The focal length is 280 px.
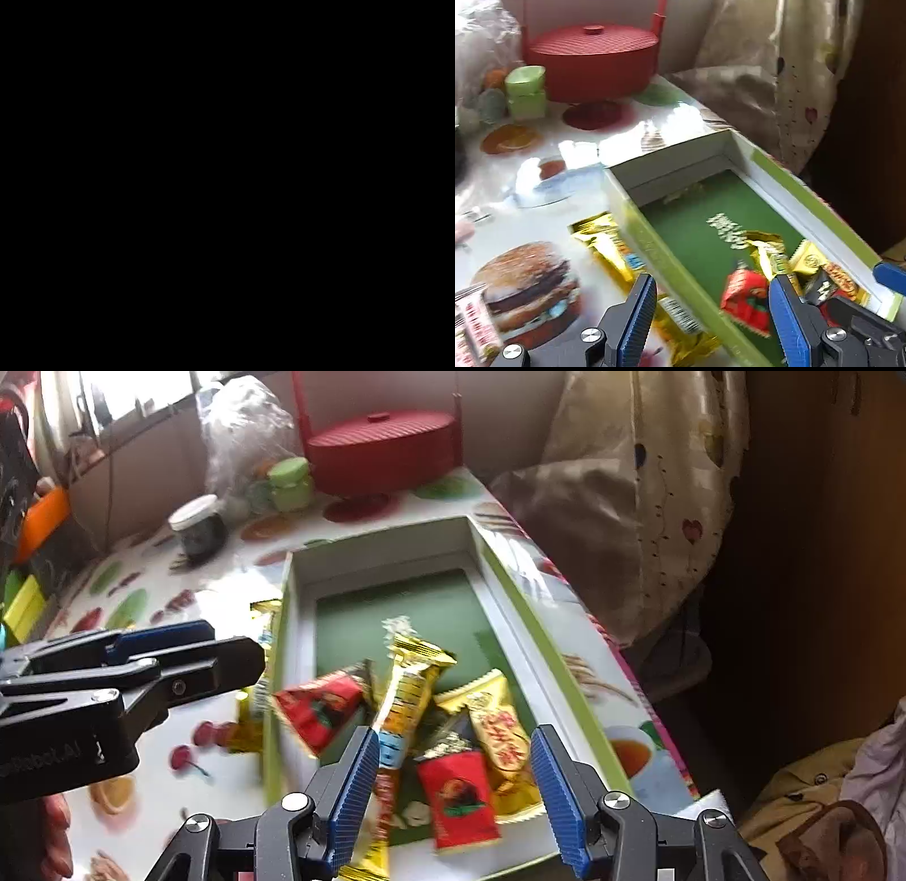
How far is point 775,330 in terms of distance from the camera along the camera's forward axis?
17.2 cm

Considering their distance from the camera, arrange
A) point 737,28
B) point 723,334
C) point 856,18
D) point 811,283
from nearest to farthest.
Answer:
point 723,334, point 811,283, point 856,18, point 737,28

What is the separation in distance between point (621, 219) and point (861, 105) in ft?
2.749

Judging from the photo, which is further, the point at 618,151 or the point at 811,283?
the point at 618,151

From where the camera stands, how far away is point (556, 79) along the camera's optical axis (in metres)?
0.335

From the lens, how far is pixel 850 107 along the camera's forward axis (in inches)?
29.23

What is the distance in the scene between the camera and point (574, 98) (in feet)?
1.177

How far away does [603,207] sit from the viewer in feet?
0.778

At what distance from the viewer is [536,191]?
0.239 meters

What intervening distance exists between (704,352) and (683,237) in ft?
0.319

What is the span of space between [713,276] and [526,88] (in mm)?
297

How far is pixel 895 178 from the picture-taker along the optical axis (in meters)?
0.697

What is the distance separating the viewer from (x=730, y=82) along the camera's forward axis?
0.593 metres

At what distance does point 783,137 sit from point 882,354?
0.593 metres

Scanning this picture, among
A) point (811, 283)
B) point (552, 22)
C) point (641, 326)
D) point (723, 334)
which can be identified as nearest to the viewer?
point (641, 326)

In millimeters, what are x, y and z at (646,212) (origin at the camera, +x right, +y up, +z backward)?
(-29, -25, -236)

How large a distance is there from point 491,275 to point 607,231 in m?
0.105

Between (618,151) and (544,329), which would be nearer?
(544,329)

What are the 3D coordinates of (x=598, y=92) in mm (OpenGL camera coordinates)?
(-117, 129, -364)

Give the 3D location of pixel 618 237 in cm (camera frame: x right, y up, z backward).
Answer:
(-4.5, -3.8, -19.5)

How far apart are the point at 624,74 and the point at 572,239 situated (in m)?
0.257

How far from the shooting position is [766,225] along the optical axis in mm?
246

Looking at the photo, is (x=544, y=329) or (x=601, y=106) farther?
(x=601, y=106)
